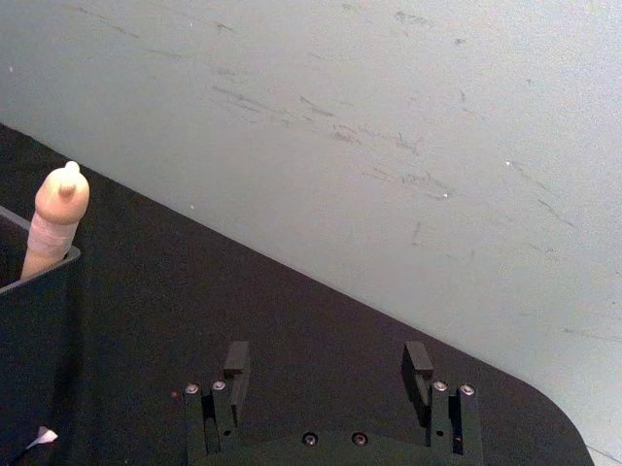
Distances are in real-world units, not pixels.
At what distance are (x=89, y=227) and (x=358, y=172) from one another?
0.28m

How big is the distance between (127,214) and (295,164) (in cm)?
19.6

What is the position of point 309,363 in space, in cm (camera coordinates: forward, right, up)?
(32.9, 0.1, -11.2)

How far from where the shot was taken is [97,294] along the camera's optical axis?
31.6 centimetres

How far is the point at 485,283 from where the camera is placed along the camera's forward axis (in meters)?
0.40

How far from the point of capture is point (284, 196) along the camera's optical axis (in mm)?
430

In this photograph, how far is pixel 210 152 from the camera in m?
0.44

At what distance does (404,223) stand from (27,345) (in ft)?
1.08

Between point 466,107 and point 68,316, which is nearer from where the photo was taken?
point 68,316

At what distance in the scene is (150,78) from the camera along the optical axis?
0.43 m

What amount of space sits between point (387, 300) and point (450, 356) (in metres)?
0.09

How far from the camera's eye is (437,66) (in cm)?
34.2

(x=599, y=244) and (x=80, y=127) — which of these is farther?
(x=80, y=127)

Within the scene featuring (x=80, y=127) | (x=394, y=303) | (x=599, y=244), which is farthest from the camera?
(x=80, y=127)

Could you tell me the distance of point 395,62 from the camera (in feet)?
1.15

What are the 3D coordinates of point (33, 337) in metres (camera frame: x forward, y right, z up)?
(0.163, -0.118, -0.045)

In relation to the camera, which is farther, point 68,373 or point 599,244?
point 599,244

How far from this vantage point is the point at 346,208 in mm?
413

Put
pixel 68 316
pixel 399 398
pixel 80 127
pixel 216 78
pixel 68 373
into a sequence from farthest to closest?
pixel 80 127
pixel 216 78
pixel 399 398
pixel 68 316
pixel 68 373

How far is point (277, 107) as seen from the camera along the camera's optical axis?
0.40m

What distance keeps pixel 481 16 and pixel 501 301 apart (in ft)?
0.89

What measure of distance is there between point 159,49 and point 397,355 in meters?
0.41

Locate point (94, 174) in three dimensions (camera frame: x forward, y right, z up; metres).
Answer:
(0.473, -0.266, 0.074)
